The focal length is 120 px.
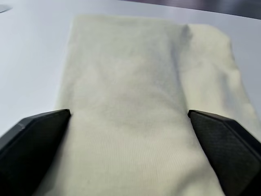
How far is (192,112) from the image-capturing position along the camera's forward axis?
0.086 m

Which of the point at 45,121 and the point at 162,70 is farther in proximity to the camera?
the point at 162,70

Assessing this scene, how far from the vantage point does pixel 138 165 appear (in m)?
0.069

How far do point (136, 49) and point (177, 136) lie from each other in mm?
94

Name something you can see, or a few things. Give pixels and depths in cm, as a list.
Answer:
- T-shirt (126, 82): 10.3 cm

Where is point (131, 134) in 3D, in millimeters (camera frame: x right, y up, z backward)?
(1, -19, -81)

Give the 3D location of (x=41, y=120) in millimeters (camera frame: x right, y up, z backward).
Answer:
(-49, -8, -68)

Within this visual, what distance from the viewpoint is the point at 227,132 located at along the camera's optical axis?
0.199 ft

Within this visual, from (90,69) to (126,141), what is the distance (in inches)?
3.03

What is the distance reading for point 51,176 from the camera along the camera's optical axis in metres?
0.070

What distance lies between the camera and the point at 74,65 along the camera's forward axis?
0.120 m

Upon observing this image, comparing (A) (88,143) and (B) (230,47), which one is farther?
(B) (230,47)

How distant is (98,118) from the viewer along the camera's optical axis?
89 millimetres

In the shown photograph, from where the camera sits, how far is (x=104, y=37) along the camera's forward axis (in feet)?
0.468

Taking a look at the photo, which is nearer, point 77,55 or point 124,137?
point 124,137

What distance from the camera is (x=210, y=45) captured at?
16.0cm

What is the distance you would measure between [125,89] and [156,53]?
2.36 inches
